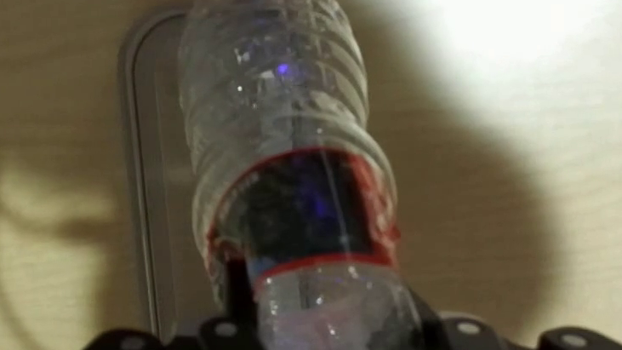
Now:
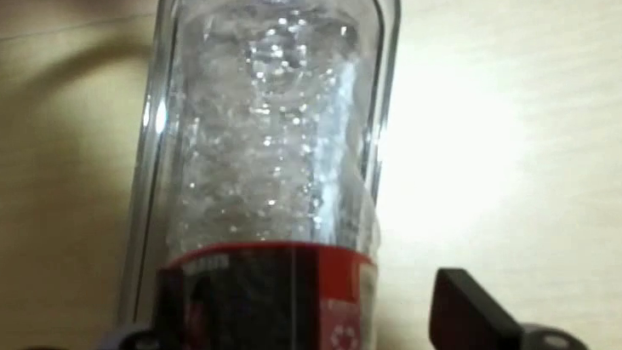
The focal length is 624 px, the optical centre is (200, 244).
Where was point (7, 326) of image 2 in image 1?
[113, 134]
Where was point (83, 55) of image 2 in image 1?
out of view
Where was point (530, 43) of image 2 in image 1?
out of view
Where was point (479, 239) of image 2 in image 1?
[515, 56]
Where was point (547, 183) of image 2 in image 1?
[585, 3]
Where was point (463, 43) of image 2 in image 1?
out of view
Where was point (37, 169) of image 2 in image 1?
out of view
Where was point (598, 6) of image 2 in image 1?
out of view
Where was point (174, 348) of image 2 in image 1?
on the gripper
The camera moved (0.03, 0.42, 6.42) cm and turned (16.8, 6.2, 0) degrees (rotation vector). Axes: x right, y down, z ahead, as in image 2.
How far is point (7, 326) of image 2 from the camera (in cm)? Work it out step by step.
Match in image 1: (113, 134)
Lens distortion: small
Corrected for the turn = (113, 134) rotated by (-16.8, -6.2, 0) degrees = (43, 318)
Shift in x = 43 − 7 = 36 px
Pixels from centre = 43 − 200 = -157 px
Depth = (focal length × move right − pixels from centre × move ahead) / shift = (624 × 0.03 − (-157) × 6.42) / 36 = (18.72 − (-1007.94)) / 36 = 1026.66 / 36 = 28.5 cm
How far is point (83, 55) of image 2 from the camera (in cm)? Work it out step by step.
Match in image 1: out of view, so can't triangulate
Depth by eye ≈ 27.7 cm
